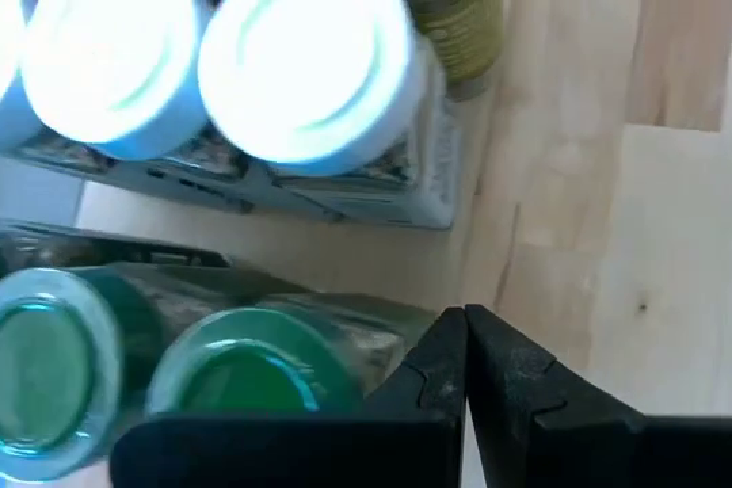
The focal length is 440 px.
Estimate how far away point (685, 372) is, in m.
0.202
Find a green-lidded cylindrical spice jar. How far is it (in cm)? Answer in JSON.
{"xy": [298, 353], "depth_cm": 8.2}
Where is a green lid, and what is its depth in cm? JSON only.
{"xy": [35, 340], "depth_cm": 9.0}
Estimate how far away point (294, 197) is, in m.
0.153
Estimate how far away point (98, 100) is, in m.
0.090
